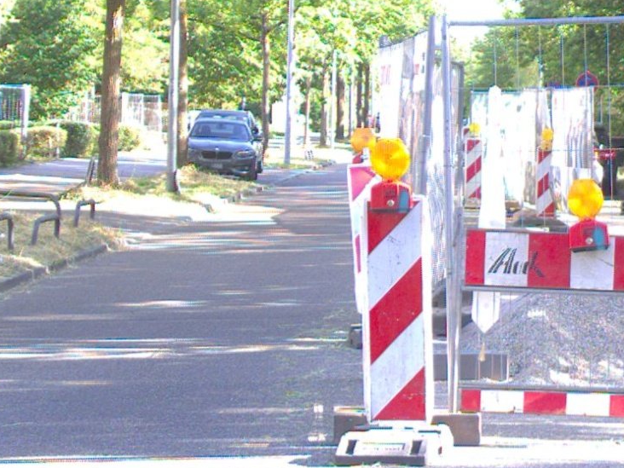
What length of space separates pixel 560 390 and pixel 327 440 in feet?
7.54

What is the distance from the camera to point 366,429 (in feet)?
44.8

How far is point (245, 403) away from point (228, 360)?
9.53 feet

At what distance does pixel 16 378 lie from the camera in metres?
18.1

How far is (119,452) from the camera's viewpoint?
45.5 feet

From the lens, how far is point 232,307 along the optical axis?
2413 centimetres

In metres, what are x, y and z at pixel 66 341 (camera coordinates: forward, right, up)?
(20.68, -1.72, -0.75)

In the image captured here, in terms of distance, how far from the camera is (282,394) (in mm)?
16531

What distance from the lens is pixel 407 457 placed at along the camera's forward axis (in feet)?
42.1

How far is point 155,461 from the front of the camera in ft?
43.9

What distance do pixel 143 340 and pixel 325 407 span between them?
508 cm

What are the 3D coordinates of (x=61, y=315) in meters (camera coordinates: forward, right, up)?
(23.61, -2.01, -0.65)

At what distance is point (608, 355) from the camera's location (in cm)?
1809

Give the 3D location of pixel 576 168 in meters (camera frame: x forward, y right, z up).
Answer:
(41.85, 3.80, 0.94)

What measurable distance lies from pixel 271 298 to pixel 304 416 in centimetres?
983

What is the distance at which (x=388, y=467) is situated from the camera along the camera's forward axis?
12837mm
